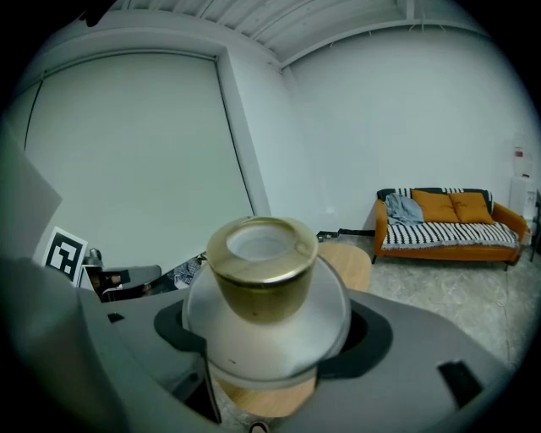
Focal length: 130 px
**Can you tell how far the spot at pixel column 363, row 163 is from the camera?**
129.8 centimeters

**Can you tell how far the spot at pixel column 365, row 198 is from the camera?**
143.4 centimeters

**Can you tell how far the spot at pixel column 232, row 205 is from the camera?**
107.3 centimeters

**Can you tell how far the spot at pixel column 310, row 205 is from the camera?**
161.6 centimeters

